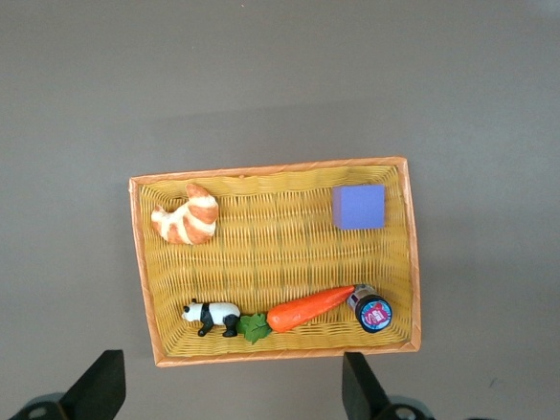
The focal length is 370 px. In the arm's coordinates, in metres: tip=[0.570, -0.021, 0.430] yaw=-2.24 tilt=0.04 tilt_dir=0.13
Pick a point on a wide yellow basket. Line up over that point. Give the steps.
Wide yellow basket: at (276, 251)
Spot straight below the gripper: (258, 256)
Offset right in the picture ~ 0.028 m
Offset up in the picture ~ 0.008 m
Picture right, in the arm's axes = (cos(yaw), sin(yaw)) = (cos(-2.24), sin(-2.24)) = (-0.620, -0.784)
Picture up, in the arm's axes = (-sin(yaw), cos(yaw)) = (0.784, -0.620)
Move = offset right * picture right + offset up * picture up = 0.028 * (-0.620, -0.784) + 0.008 * (0.784, -0.620) = (-0.011, -0.027) m
New position = tip + move = (0.570, -0.021) + (-0.011, -0.027) = (0.559, -0.048) m
Distance to move = sqrt((-0.011)**2 + (-0.027)**2) = 0.029 m
Already lined up (within 0.02 m)? 0.029 >= 0.02, so no
